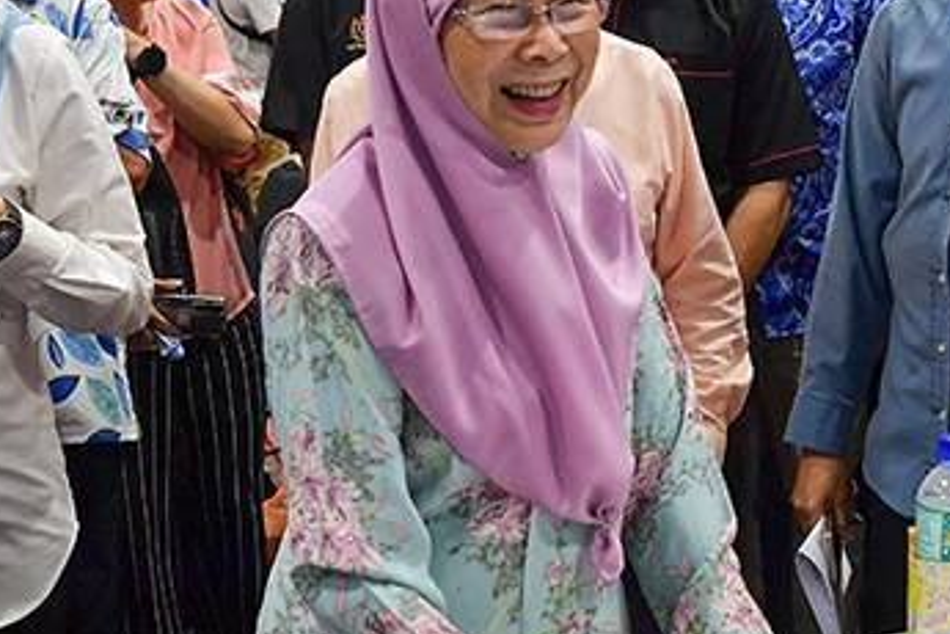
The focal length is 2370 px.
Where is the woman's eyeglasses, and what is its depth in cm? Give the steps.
Position in the image: (532, 15)
Opposite edges: (447, 15), (607, 9)
Apparent size = √((607 − 447)² + (15 − 9)²) = 160 px
Real size ≈ 11.6 cm
Depth = focal length × real size ÷ apparent size = 2370 × 11.6 ÷ 160 = 171.8 cm
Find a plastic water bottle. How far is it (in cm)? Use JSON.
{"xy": [948, 571], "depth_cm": 181.1}
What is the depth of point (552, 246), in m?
1.780
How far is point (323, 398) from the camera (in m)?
1.685
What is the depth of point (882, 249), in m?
2.510
